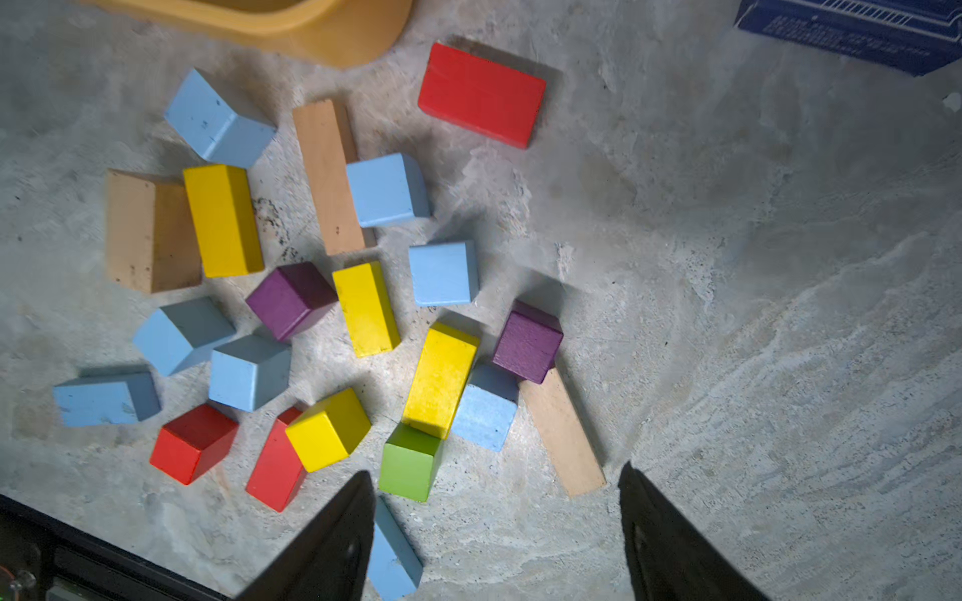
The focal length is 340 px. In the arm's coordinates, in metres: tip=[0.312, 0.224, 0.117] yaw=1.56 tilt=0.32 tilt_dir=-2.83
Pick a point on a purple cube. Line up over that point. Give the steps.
Purple cube: at (529, 341)
Spot straight below the gripper: (507, 373)
Error right in the picture: about 0.011 m
Error up in the picture: about 0.017 m
Picture right, in the arm's axes = (cos(yaw), sin(yaw)) = (cos(1.56), sin(1.56)) = (0.011, 1.000)
Picture up, in the arm's axes = (-sin(yaw), cos(yaw)) = (-1.000, 0.011)
Move = error right * picture right + error up * picture up = 0.011 * (0.011, 1.000) + 0.017 * (-1.000, 0.011) = (-0.017, 0.011) m
Target = tip + move = (0.312, 0.224) + (-0.017, 0.011) = (0.295, 0.235) m
Distance to move = sqrt((-0.017)^2 + 0.011^2) = 0.02025 m
Lined up before moving (within 0.02 m)? 0.02025 >= 0.02, so no
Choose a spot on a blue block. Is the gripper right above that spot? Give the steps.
Blue block: at (215, 117)
Spot straight below the gripper: (507, 373)
Error right in the picture: about -0.148 m
Error up in the picture: about 0.119 m
Picture right, in the arm's axes = (cos(yaw), sin(yaw)) = (cos(1.56), sin(1.56)) = (0.011, 1.000)
Picture up, in the arm's axes = (-sin(yaw), cos(yaw)) = (-1.000, 0.011)
Move = error right * picture right + error up * picture up = -0.148 * (0.011, 1.000) + 0.119 * (-1.000, 0.011) = (-0.121, -0.147) m
Target = tip + move = (0.312, 0.224) + (-0.121, -0.147) = (0.191, 0.077) m
Distance to move = sqrt((-0.121)^2 + (-0.147)^2) = 0.190 m
Lined up (within 0.02 m)? 0.190 >= 0.02, so no
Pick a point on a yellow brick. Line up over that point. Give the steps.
Yellow brick: at (218, 193)
Spot straight below the gripper: (507, 373)
Error right in the picture: about -0.167 m
Error up in the picture: about 0.088 m
Picture right, in the arm's axes = (cos(yaw), sin(yaw)) = (cos(1.56), sin(1.56)) = (0.011, 1.000)
Picture up, in the arm's axes = (-sin(yaw), cos(yaw)) = (-1.000, 0.011)
Move = error right * picture right + error up * picture up = -0.167 * (0.011, 1.000) + 0.088 * (-1.000, 0.011) = (-0.090, -0.166) m
Target = tip + move = (0.312, 0.224) + (-0.090, -0.166) = (0.222, 0.058) m
Distance to move = sqrt((-0.090)^2 + (-0.166)^2) = 0.189 m
Lined up before moving (within 0.02 m)? 0.189 >= 0.02, so no
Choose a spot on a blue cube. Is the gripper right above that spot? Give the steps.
Blue cube: at (185, 328)
Spot straight below the gripper: (507, 373)
Error right in the picture: about -0.188 m
Error up in the picture: about 0.015 m
Picture right, in the arm's axes = (cos(yaw), sin(yaw)) = (cos(1.56), sin(1.56)) = (0.011, 1.000)
Picture up, in the arm's axes = (-sin(yaw), cos(yaw)) = (-1.000, 0.011)
Move = error right * picture right + error up * picture up = -0.188 * (0.011, 1.000) + 0.015 * (-1.000, 0.011) = (-0.017, -0.188) m
Target = tip + move = (0.312, 0.224) + (-0.017, -0.188) = (0.295, 0.036) m
Distance to move = sqrt((-0.017)^2 + (-0.188)^2) = 0.189 m
Lined up (within 0.02 m)? 0.189 >= 0.02, so no
